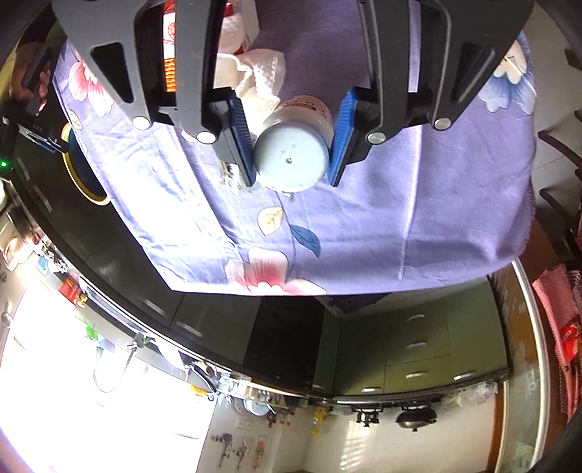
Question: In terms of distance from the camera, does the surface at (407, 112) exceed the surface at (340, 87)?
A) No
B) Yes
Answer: A

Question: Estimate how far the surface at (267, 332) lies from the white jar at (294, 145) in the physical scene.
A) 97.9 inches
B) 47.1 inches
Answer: B

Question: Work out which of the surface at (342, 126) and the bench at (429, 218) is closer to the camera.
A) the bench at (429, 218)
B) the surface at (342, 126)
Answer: B

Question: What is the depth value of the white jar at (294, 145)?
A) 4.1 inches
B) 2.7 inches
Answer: A

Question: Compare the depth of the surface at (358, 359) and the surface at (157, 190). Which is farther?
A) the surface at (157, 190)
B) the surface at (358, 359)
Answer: B

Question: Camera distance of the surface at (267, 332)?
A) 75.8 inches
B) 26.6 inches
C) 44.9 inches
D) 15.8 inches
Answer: C

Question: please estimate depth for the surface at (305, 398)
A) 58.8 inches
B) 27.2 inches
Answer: A

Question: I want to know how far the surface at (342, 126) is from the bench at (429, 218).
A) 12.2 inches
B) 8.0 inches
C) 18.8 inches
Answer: B

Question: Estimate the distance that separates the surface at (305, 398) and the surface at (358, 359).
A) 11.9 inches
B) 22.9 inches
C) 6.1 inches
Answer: B

